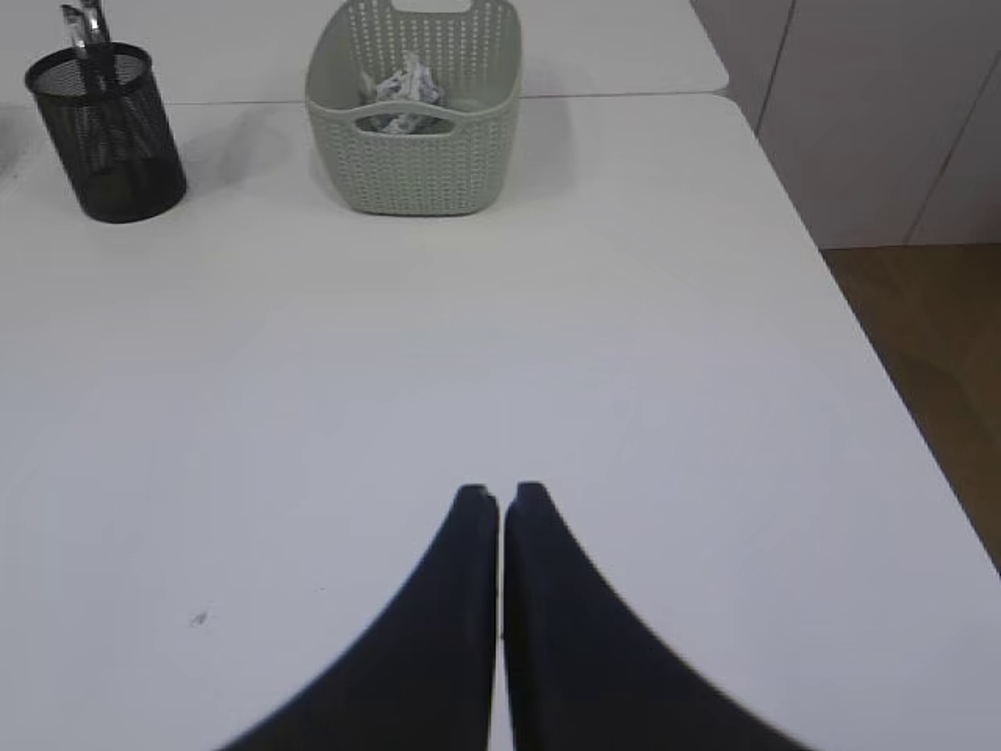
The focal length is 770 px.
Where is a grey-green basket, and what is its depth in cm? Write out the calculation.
Location: (415, 157)
Edges: (307, 108), (518, 108)
Span in the image = 518 - 307 = 211 px
Real span ≈ 14.5 cm
Depth = focal length * real span / span in the image = 770 * 14.5 / 211 = 52.9 cm
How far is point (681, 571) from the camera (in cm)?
37.7
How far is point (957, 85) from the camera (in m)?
1.363
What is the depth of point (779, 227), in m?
0.574
